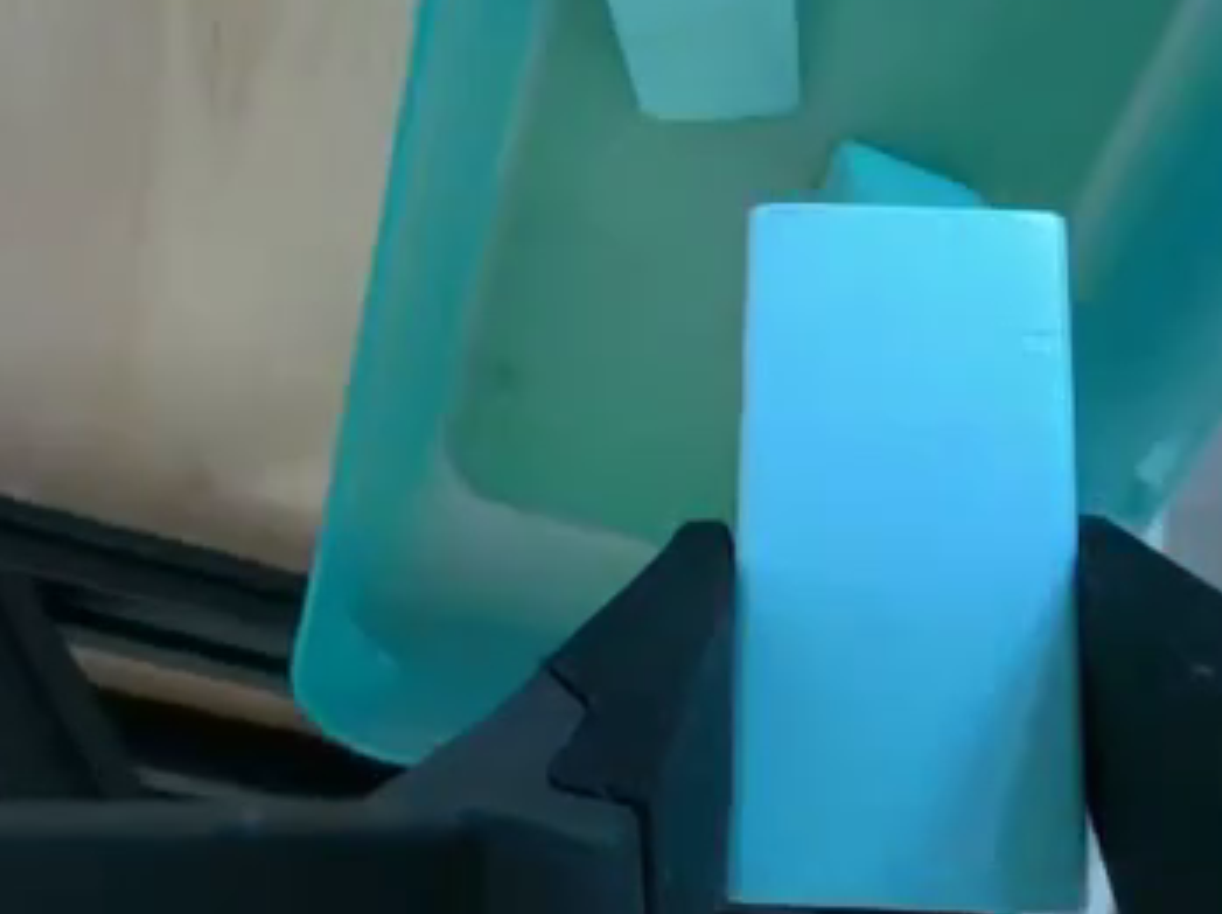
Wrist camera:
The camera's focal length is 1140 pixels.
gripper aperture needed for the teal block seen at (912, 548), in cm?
2.8 centimetres
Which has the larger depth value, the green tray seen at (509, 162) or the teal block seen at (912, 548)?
The green tray is further away.
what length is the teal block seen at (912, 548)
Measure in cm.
It comes to about 5.9 centimetres.
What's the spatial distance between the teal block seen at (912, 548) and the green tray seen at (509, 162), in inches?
Approximately 5.3 inches.
